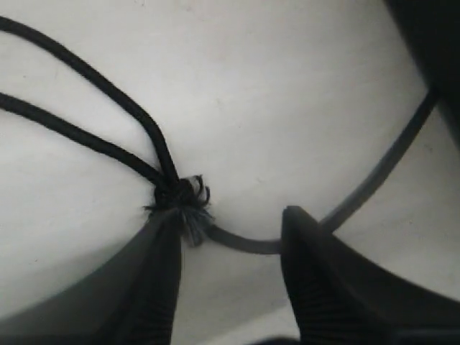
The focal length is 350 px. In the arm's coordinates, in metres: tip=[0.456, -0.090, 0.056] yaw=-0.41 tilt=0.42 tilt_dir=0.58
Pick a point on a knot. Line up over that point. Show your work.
Knot: at (183, 198)
Spot straight below the gripper: (199, 214)
Offset right in the picture ~ -0.008 m
Offset up in the picture ~ 0.009 m
Picture right, in the arm's axes = (cos(yaw), sin(yaw)) = (cos(-0.41), sin(-0.41)) = (0.917, -0.399)
Picture up, in the arm's axes = (-sin(yaw), cos(yaw)) = (0.399, 0.917)
Move = offset right * picture right + offset up * picture up = -0.008 * (0.917, -0.399) + 0.009 * (0.399, 0.917) = (-0.004, 0.011) m
New position = tip + move = (0.456, -0.090) + (-0.004, 0.011) = (0.452, -0.079) m
Distance to move = sqrt((-0.004)**2 + 0.011**2) = 0.012 m
Lined up before the move (within 0.02 m)? 0.012 < 0.02, so yes
